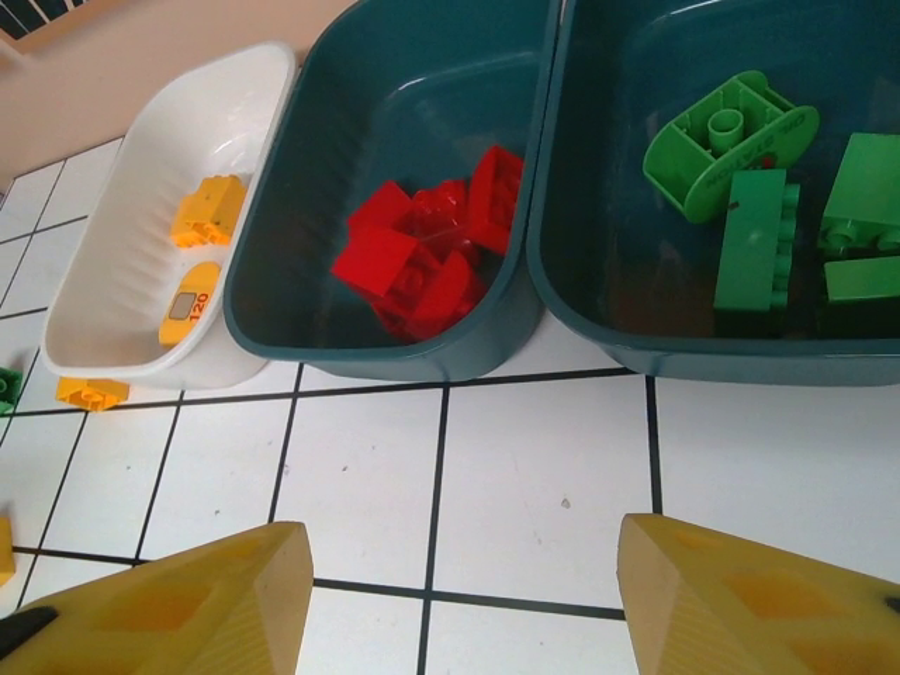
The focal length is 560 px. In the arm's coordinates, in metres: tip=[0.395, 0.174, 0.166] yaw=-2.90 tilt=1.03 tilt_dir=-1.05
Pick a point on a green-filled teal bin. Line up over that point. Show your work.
Green-filled teal bin: at (620, 263)
Going straight down, the gripper lands at: (626, 604)
Gap right in the image ≈ 0.023 m
Gap up in the image ≈ 0.147 m
Image right, in the arm's axes = (cos(yaw), sin(yaw)) = (cos(-2.90), sin(-2.90)) = (-0.971, -0.239)
Image up, in the arm's axes = (-sin(yaw), cos(yaw)) = (0.239, -0.971)
Move = gap right · image right + gap up · image up = 0.023 · (-0.971, -0.239) + 0.147 · (0.239, -0.971) = (0.013, -0.148) m
Goal = tip + move = (0.395, 0.174) + (0.013, -0.148) = (0.408, 0.026) m
Length of the move = √(0.013² + (-0.148)²) = 0.149 m
Lined up before the move (within 0.02 m)? 0.149 ≥ 0.02, so no
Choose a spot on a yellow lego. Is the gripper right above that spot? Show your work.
Yellow lego: at (207, 214)
Going straight down, the gripper lands at: (626, 604)
Gap right in the image ≈ -0.234 m
Gap up in the image ≈ 0.249 m
Image right, in the arm's axes = (cos(yaw), sin(yaw)) = (cos(-2.90), sin(-2.90)) = (-0.971, -0.239)
Image up, in the arm's axes = (-sin(yaw), cos(yaw)) = (0.239, -0.971)
Move = gap right · image right + gap up · image up = -0.234 · (-0.971, -0.239) + 0.249 · (0.239, -0.971) = (0.287, -0.186) m
Goal = tip + move = (0.395, 0.174) + (0.287, -0.186) = (0.682, -0.012) m
Length of the move = √(0.287² + (-0.186)²) = 0.342 m
Lined up (within 0.02 m)? 0.342 ≥ 0.02, so no
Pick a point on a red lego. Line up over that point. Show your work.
Red lego: at (492, 190)
Going straight down, the gripper lands at: (626, 604)
Gap right in the image ≈ -0.027 m
Gap up in the image ≈ 0.186 m
Image right, in the arm's axes = (cos(yaw), sin(yaw)) = (cos(-2.90), sin(-2.90)) = (-0.971, -0.239)
Image up, in the arm's axes = (-sin(yaw), cos(yaw)) = (0.239, -0.971)
Move = gap right · image right + gap up · image up = -0.027 · (-0.971, -0.239) + 0.186 · (0.239, -0.971) = (0.071, -0.174) m
Goal = tip + move = (0.395, 0.174) + (0.071, -0.174) = (0.466, 0.000) m
Length of the move = √(0.071² + (-0.174)²) = 0.188 m
Lined up before the move (within 0.02 m)? 0.188 ≥ 0.02, so no
